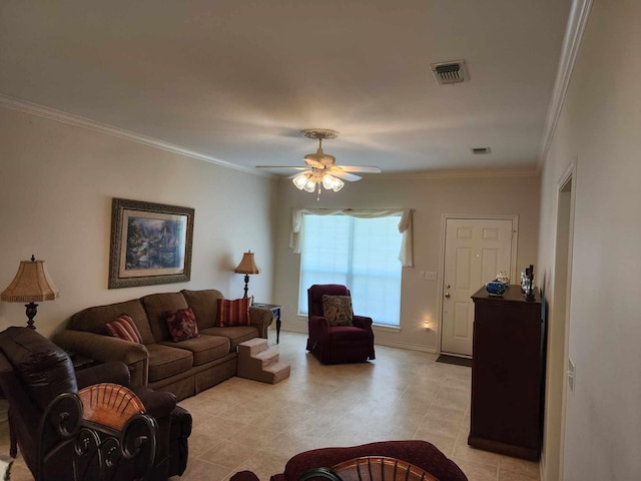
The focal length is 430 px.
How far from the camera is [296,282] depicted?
7270 millimetres

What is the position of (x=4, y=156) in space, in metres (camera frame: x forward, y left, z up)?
(3.50, 2.60, 0.69)

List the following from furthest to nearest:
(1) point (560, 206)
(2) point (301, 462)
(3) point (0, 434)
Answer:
(3) point (0, 434) → (1) point (560, 206) → (2) point (301, 462)

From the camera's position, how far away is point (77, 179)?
4.07m

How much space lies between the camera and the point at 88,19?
2.17m

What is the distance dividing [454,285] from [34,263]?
5.08m

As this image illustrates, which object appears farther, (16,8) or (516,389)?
(516,389)

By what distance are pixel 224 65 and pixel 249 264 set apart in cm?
382

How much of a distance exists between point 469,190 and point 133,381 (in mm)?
4874

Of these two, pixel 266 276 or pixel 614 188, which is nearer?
pixel 614 188

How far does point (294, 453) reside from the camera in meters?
3.21

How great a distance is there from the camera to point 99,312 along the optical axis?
411 centimetres

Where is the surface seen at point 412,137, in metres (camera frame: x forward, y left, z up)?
(4.25, -0.91, 1.02)

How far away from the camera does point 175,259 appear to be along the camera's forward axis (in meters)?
5.22

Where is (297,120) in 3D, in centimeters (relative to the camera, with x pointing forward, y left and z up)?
(376, 20, 106)

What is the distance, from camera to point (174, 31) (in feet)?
7.38

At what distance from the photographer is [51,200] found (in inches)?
152

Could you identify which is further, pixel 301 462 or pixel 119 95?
pixel 119 95

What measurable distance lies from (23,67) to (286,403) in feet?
11.4

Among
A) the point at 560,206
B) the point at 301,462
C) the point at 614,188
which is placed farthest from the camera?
the point at 560,206

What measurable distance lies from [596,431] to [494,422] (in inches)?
90.5

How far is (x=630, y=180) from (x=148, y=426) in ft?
4.81

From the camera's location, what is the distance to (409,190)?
6.48m
